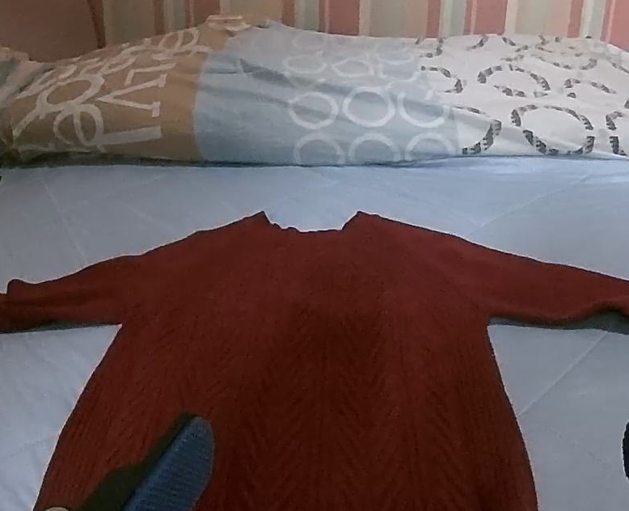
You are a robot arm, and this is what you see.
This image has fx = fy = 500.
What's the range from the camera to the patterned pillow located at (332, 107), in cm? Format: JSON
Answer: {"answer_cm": 88.6}
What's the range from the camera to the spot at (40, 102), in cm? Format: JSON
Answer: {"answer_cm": 100.3}
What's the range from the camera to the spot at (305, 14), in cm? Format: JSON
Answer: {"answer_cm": 167.3}
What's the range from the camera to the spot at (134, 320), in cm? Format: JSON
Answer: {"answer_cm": 54.7}
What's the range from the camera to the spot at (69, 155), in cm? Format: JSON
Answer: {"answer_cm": 104.0}
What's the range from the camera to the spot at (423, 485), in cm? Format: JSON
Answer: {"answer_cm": 34.7}
